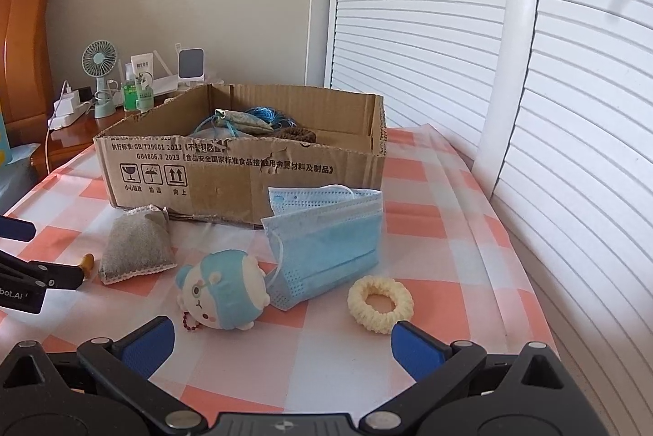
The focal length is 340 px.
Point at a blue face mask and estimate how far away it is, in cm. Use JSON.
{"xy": [324, 233], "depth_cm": 21.9}
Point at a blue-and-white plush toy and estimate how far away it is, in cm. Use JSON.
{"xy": [223, 291], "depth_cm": 17.8}
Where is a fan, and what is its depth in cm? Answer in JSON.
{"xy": [99, 59], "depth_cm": 68.4}
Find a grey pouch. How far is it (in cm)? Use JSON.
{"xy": [137, 248], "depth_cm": 23.9}
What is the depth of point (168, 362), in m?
0.181
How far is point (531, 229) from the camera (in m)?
0.323
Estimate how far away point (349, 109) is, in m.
0.436
